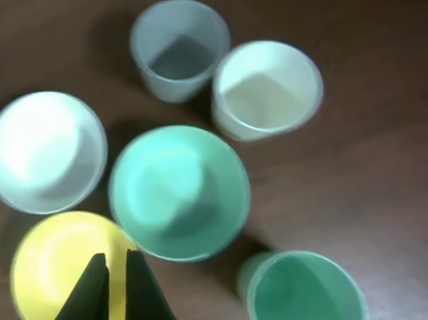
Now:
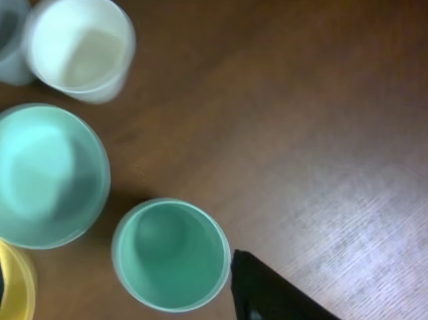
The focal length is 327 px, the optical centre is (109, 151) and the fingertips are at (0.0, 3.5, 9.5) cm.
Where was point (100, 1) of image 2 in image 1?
[296, 56]
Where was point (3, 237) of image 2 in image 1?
[129, 235]
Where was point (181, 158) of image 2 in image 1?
[305, 216]
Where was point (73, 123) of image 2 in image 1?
[220, 154]
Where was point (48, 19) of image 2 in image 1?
[242, 57]
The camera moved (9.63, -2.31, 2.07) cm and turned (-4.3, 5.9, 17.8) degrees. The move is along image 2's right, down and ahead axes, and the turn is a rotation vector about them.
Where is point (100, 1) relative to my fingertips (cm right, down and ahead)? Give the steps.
Same point in image 1: (296, 56)
Lens distortion: small
Corrected for the turn = (296, 56) rotated by (4.3, -5.9, -17.8) degrees = (219, -13)
Disparity in x = 219 - 100 = 119 px
Pixels from centre = 219 - 109 = 110 px
Depth = (focal length · move right - pixels from centre · move ahead) / disparity = (327 · 9.63 - 110 · 2.07) / 119 = (3149.01 - 227.7) / 119 = 2921.31 / 119 = 24.5 cm
Right of the camera = (x - centre x) · depth / focal length = (100 - 109) · 24.5 / 327 = -0.7 cm
Down from the camera = (y - centre y) · depth / focal length = (1 - 151) · 24.5 / 327 = -11.2 cm
Offset = (right, down, depth) - fingertips = (-0.7, -11.2, 24.5) - (0.0, 3.5, 9.5) = (-0.7, -14.7, 15.0) cm
Is that point where the fingertips would close? no
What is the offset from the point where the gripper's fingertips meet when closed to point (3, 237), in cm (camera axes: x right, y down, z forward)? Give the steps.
Same point in image 1: (129, 235)
Lens distortion: small
Corrected for the turn = (129, 235) rotated by (4.3, -5.9, -17.8) degrees = (116, 205)
Disparity in x = 116 - 3 = 113 px
Pixels from centre = 116 - 109 = 7 px
Depth = (focal length · move right - pixels from centre · move ahead) / disparity = (327 · 9.63 - 7 · 2.07) / 113 = (3149.01 - 14.49) / 113 = 3134.52 / 113 = 27.7 cm
Right of the camera = (x - centre x) · depth / focal length = (3 - 109) · 27.7 / 327 = -9.0 cm
Down from the camera = (y - centre y) · depth / focal length = (237 - 151) · 27.7 / 327 = 7.3 cm
Offset = (right, down, depth) - fingertips = (-9.0, 7.3, 27.7) - (0.0, 3.5, 9.5) = (-9.0, 3.8, 18.2) cm
Is that point where the fingertips would close? no
